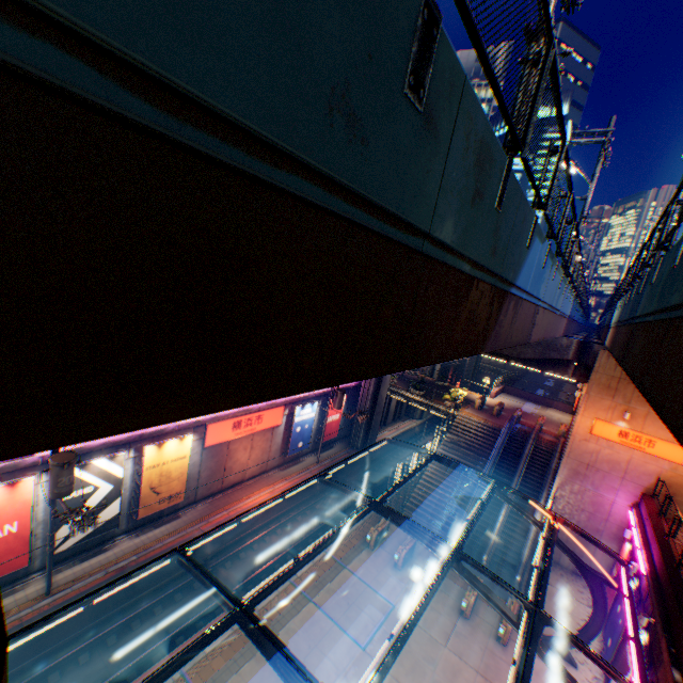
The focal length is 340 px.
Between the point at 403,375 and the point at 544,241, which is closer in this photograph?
the point at 544,241

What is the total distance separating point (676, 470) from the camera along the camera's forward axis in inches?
786

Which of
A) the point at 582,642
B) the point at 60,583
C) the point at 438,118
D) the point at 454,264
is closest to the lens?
the point at 438,118

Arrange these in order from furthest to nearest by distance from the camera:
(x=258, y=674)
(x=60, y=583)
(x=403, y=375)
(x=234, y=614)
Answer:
(x=403, y=375) > (x=60, y=583) > (x=258, y=674) > (x=234, y=614)

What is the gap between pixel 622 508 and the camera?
2144cm

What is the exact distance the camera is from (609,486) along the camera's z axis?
71.5ft

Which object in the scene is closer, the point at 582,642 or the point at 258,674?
the point at 582,642

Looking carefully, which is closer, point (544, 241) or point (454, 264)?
point (454, 264)

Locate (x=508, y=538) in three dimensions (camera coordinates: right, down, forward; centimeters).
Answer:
(1148, 1353, 2347)

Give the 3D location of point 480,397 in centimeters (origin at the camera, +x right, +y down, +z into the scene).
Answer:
(1390, 559, 3409)

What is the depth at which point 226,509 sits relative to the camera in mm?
22516

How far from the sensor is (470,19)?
7.54 feet

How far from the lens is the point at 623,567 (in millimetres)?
15258

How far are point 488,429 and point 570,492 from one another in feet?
25.4

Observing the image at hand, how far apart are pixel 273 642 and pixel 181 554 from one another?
4.27 m

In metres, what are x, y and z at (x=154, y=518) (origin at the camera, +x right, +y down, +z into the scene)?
(-11.08, 10.45, 20.20)

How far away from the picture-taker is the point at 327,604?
17.4m

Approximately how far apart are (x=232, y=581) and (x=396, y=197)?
899 inches

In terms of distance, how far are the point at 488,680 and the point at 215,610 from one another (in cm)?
1317

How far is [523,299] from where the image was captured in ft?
25.0

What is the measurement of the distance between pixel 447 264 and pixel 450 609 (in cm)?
2194

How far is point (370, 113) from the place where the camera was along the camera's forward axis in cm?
197

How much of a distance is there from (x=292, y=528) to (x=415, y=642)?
10202 mm
